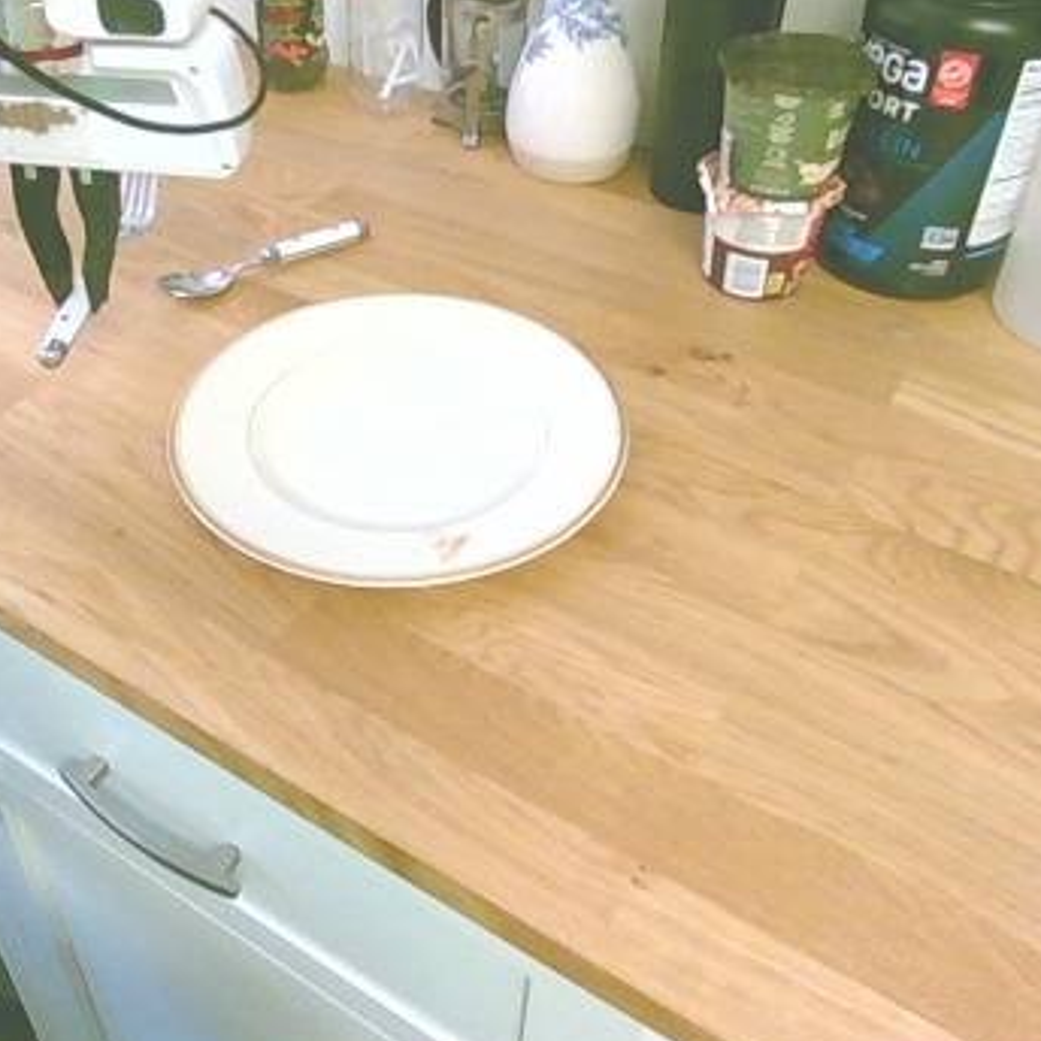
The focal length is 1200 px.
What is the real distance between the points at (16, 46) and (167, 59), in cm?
7.3
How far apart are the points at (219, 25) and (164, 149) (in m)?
0.068
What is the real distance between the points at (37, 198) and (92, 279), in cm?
5.5
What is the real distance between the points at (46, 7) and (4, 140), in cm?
9.4
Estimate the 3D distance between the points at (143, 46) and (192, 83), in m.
0.028
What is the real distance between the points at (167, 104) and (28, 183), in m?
0.100
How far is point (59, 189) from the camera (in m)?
0.648
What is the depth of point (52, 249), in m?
0.663
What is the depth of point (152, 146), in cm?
60.8
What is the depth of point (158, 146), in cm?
60.8
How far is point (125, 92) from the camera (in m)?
0.594
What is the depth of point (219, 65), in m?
0.583
